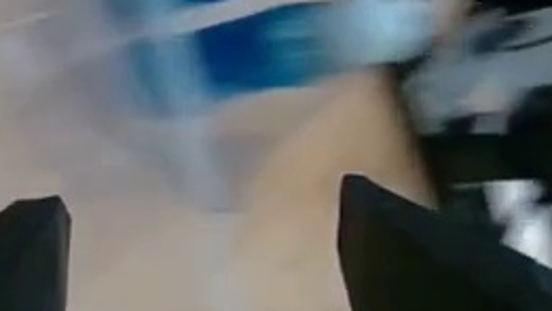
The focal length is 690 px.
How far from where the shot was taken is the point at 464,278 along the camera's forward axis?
3.08 inches

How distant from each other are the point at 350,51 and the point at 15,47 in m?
0.16

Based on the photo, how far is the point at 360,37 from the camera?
0.990 ft

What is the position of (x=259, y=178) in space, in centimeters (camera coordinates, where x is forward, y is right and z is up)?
(45.6, -1.3, -1.5)

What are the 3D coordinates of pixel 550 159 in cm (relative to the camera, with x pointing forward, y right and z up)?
(58.1, 20.6, -0.1)

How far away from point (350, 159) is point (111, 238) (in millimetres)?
219

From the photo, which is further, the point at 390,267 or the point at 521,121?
the point at 521,121

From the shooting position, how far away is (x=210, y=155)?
0.42m

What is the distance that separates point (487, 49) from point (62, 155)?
43.4 cm

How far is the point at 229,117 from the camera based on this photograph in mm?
439

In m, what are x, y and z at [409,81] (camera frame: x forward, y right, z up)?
(0.587, 0.105, 0.062)

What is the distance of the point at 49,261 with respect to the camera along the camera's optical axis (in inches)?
3.47

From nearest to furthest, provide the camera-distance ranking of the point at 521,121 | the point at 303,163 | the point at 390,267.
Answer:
the point at 390,267, the point at 303,163, the point at 521,121

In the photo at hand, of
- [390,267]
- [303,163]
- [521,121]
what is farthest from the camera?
[521,121]

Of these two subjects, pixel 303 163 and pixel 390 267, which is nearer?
pixel 390 267

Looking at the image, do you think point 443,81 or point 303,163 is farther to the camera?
point 443,81

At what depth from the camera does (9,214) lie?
9.0 centimetres

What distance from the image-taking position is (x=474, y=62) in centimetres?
63.4

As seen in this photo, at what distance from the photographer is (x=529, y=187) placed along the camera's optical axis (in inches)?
25.83

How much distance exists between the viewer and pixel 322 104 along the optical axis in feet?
1.67

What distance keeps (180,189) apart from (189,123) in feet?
0.13

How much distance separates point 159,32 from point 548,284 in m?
0.31
